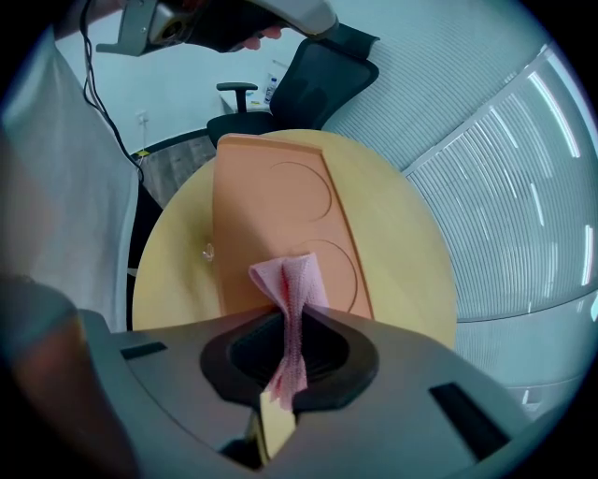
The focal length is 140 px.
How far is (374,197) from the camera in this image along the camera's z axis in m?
0.329

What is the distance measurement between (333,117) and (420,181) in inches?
25.91

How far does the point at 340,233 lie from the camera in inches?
6.07

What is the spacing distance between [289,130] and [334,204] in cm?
27.5

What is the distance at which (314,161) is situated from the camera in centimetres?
18.2

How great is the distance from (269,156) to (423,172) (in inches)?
31.11

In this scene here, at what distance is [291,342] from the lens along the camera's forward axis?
8.5cm

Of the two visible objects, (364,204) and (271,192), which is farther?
(364,204)

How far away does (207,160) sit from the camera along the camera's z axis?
3.246 ft

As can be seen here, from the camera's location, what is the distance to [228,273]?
0.349ft

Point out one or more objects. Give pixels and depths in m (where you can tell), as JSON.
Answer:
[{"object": "flat orange box", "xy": [265, 201], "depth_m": 0.137}, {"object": "pink cloth", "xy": [291, 279]}]

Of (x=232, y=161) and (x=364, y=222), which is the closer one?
(x=232, y=161)

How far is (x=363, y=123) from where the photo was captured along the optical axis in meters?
0.644

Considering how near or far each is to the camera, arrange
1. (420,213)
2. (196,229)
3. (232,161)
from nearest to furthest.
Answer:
(232,161) → (196,229) → (420,213)

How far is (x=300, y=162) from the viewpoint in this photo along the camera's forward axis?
17.2 cm

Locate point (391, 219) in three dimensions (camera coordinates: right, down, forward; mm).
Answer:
(242, -46, 328)

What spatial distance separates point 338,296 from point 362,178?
32.6cm

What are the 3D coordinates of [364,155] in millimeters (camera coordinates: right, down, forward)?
(217, -267, 404)
